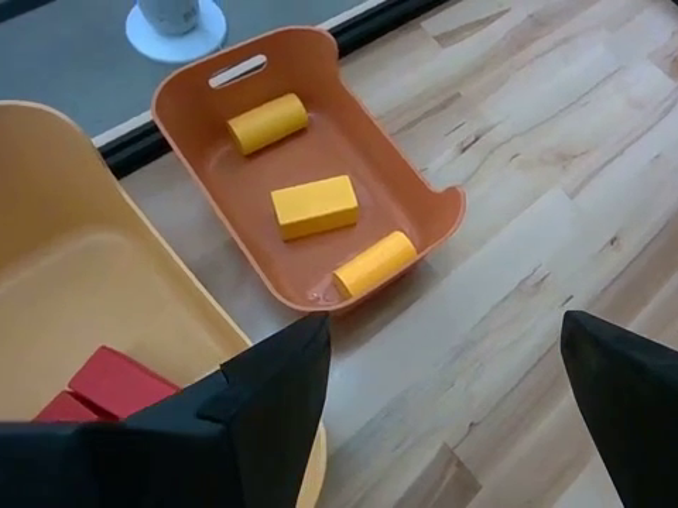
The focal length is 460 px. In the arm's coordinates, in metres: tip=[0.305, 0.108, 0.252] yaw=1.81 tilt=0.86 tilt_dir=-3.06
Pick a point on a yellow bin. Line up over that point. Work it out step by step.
Yellow bin: at (31, 268)
Going straight down, the gripper lands at: (357, 448)
Gap right in the picture ≈ -0.236 m
Gap up in the picture ≈ 0.111 m
Picture right, in the arm's axes = (cos(yaw), sin(yaw)) = (cos(1.81), sin(1.81)) = (-0.237, 0.972)
Picture up, in the arm's axes = (-sin(yaw), cos(yaw)) = (-0.972, -0.237)
Move = gap right · picture right + gap up · picture up = -0.236 · (-0.237, 0.972) + 0.111 · (-0.972, -0.237) = (-0.052, -0.256) m
Target = tip + move = (0.305, 0.108) + (-0.052, -0.256) = (0.253, -0.148) m
Distance to move = √((-0.052)² + (-0.256)²) = 0.261 m
Lined up already (within 0.02 m)? 0.261 ≥ 0.02, so no
